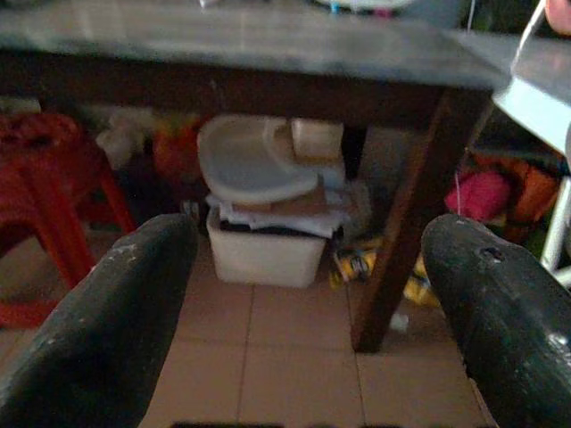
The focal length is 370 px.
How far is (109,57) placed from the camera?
1.477 ft

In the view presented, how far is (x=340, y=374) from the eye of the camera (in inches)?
33.33

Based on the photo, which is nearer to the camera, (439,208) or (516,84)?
(516,84)

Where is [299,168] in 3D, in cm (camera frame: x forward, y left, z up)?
(98.0, -2.3, 12.6)

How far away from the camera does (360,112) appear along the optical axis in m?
0.50

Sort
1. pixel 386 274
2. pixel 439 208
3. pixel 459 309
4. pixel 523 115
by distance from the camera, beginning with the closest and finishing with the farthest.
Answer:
pixel 459 309 → pixel 523 115 → pixel 439 208 → pixel 386 274

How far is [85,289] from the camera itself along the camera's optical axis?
63 millimetres

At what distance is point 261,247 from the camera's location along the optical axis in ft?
2.96

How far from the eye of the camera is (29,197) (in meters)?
0.64

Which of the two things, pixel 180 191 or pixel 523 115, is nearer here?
pixel 523 115

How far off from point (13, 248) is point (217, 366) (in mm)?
602

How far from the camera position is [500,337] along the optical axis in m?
0.07

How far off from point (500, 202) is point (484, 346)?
0.98m

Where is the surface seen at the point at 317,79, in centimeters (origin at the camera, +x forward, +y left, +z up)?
(46.7, -3.4, 17.4)

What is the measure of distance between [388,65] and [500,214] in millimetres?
670

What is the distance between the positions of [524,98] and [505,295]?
0.45m

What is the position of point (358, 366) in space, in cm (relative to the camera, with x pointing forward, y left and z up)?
(86.4, -16.1, -36.4)

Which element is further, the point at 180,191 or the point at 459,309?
the point at 180,191

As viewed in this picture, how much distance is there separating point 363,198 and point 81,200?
68.4 centimetres

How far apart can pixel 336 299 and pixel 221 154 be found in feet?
1.68

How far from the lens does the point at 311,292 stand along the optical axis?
101.2 cm

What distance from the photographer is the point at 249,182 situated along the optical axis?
0.92 meters

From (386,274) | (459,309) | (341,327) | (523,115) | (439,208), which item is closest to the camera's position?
(459,309)
